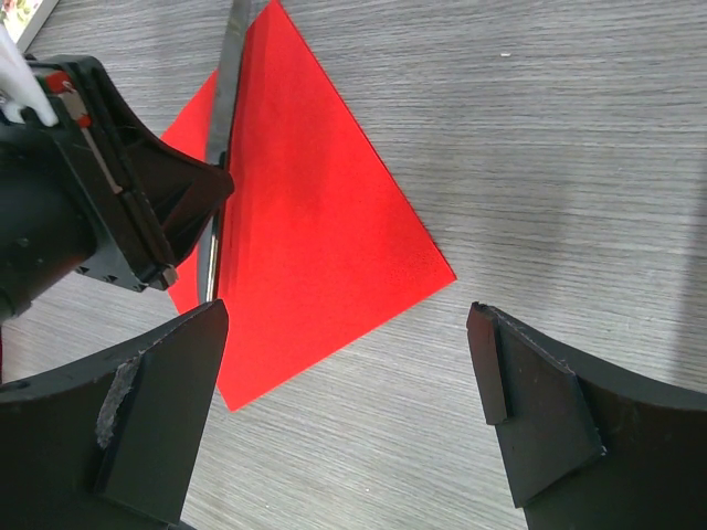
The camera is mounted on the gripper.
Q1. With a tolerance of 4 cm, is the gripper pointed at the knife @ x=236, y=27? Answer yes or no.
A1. No.

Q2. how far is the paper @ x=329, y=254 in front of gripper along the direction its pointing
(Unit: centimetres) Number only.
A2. 9.5

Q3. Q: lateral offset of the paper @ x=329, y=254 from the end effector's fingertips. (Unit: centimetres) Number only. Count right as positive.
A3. -1.3

